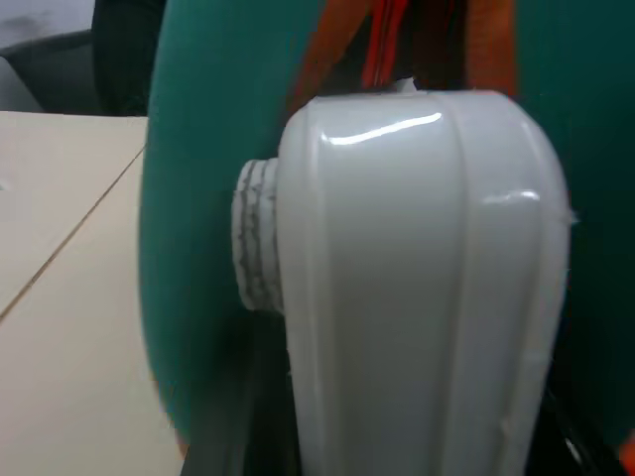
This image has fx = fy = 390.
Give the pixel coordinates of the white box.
column 416, row 279
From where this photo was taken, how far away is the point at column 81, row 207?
13.7 inches from the camera.
